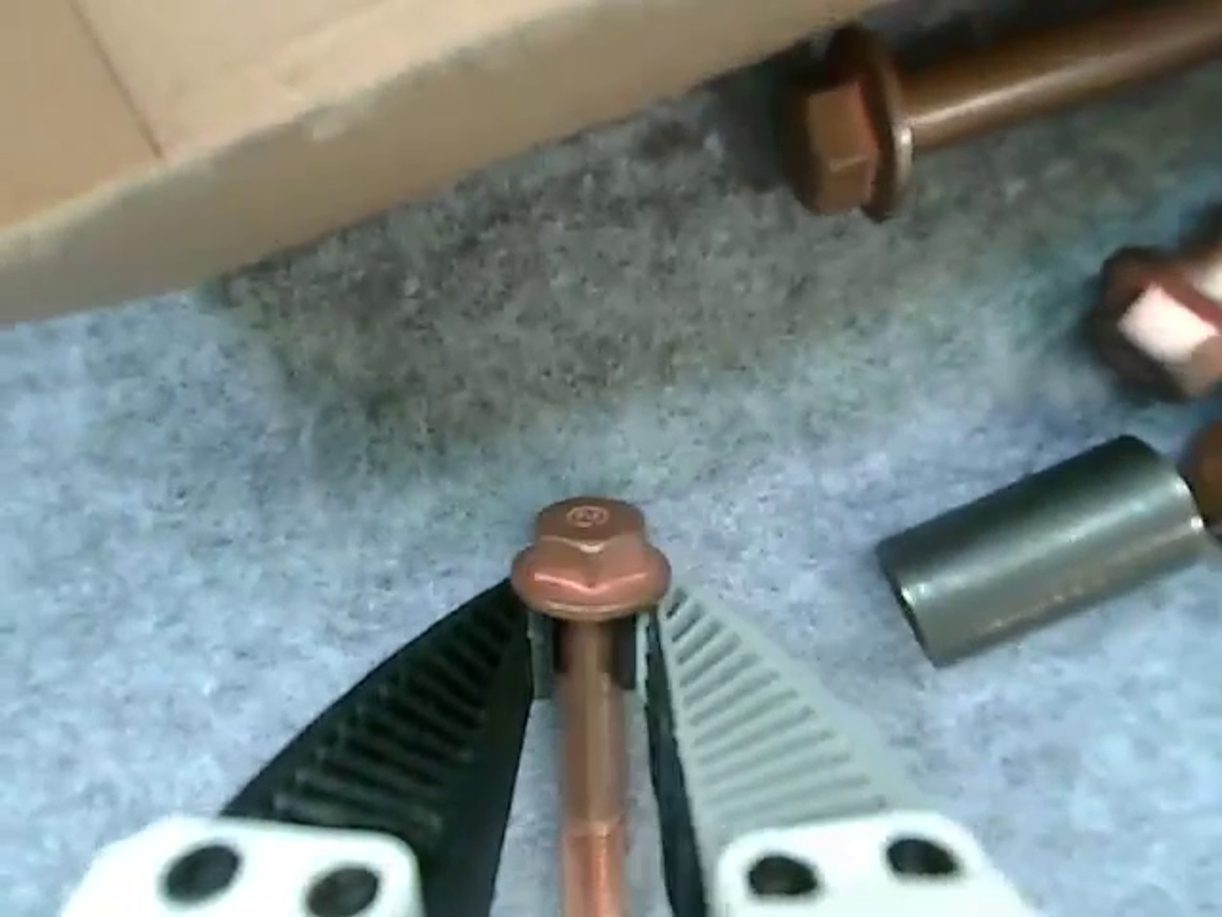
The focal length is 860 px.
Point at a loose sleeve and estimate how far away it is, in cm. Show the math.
Location: (1041, 547)
Opposite edges: (901, 610), (1187, 487)
Size in the image = sqrt((1187 - 901)^2 + (610 - 487)^2) = 311 px
Actual size: about 3.5 cm
Depth = focal length * actual size / size in the image = 860 * 3.5 / 311 = 9.7 cm
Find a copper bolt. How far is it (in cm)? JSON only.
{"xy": [589, 566], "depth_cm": 10.0}
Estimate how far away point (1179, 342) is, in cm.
9.2
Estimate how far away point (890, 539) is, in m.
0.110
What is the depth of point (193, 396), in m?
0.113
